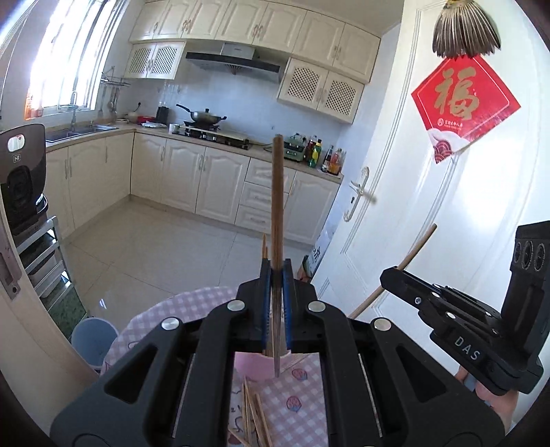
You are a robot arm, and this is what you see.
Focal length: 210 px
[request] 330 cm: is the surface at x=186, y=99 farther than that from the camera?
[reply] no
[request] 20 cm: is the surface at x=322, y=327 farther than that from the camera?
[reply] no
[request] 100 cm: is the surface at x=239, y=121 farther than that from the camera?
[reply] yes
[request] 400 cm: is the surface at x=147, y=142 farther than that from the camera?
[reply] no
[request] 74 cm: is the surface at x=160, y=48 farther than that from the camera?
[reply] yes
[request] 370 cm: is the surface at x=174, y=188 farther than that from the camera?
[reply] no
